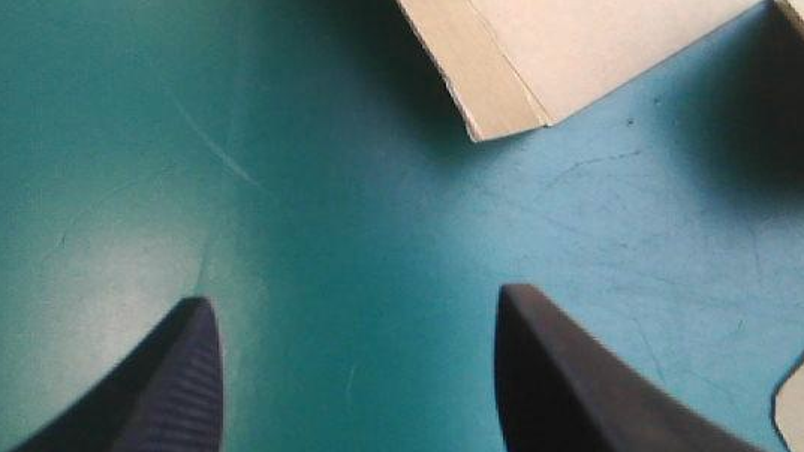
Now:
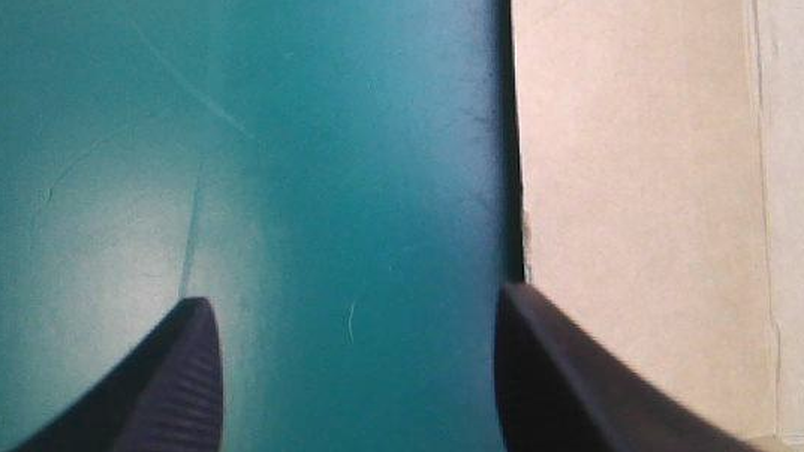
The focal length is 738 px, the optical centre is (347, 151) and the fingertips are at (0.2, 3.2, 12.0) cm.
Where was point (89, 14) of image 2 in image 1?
[114, 64]
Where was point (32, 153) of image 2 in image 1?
[46, 198]
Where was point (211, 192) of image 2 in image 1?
[222, 246]
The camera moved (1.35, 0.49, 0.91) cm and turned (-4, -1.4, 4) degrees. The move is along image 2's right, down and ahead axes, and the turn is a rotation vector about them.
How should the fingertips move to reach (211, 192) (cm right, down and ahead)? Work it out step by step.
In image 1: (222, 246)
Lens distortion: small
Without the rotation = (222, 246) rotated by (4, 1.4, -4) degrees = (246, 202)
Shift in x = 246 - 211 = 35 px
Pixels from centre = 246 - 347 = -101 px
Depth = (focal length * move right - pixels from centre * move ahead) / shift = (738 * 1.35 - (-101) * 0.91) / 35 = (996.3 - (-91.91)) / 35 = 1088.21 / 35 = 31.1 cm
Right of the camera = (x - centre x) * depth / focal length = (211 - 347) * 31.1 / 738 = -5.7 cm
Down from the camera = (y - centre y) * depth / focal length = (192 - 151) * 31.1 / 738 = 1.7 cm
From the fingertips = (right, down, depth) - fingertips = (-5.7, 1.7, 31.1) - (0.2, 3.2, 12.0) = (-5.9, -1.5, 19.1) cm
Is that point where the fingertips would close? no
